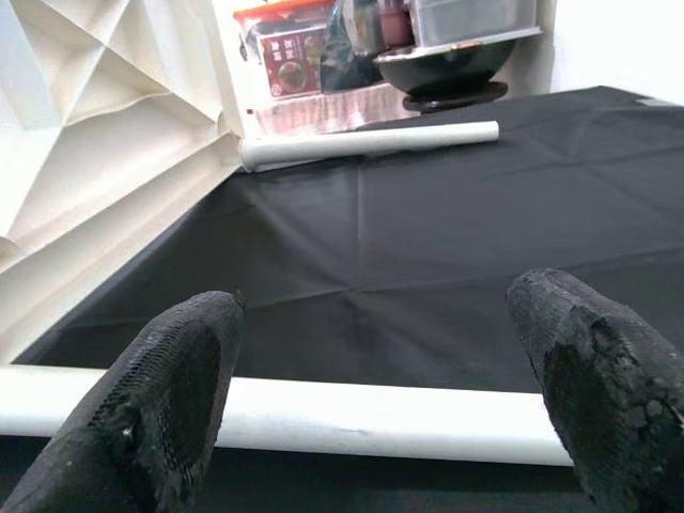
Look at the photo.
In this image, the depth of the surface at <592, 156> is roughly 47 centimetres.
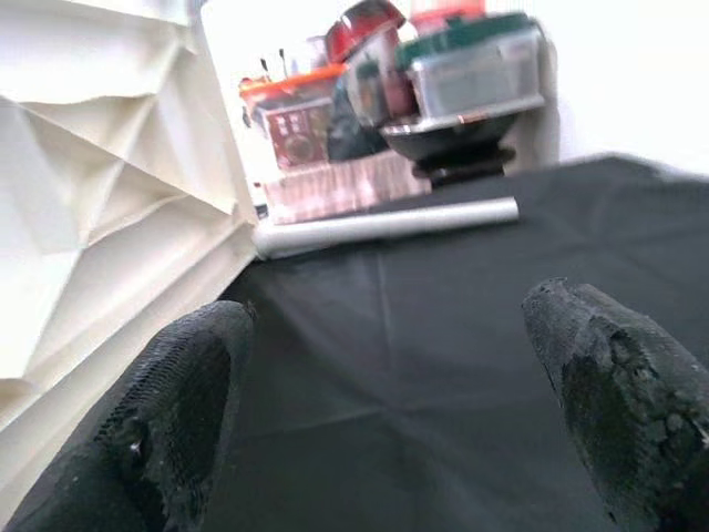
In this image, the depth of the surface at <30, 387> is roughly 25 centimetres.
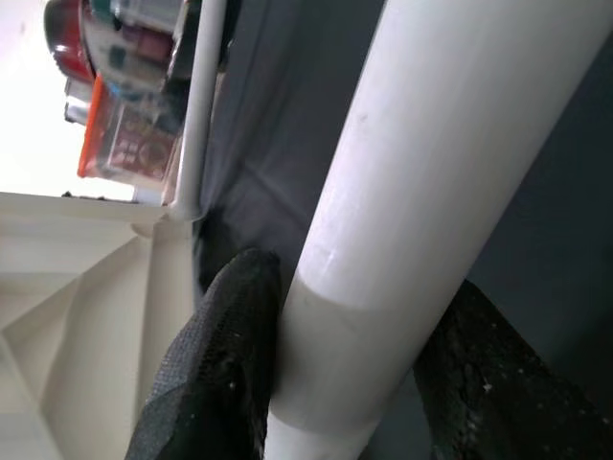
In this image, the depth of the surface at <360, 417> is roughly 8 centimetres.
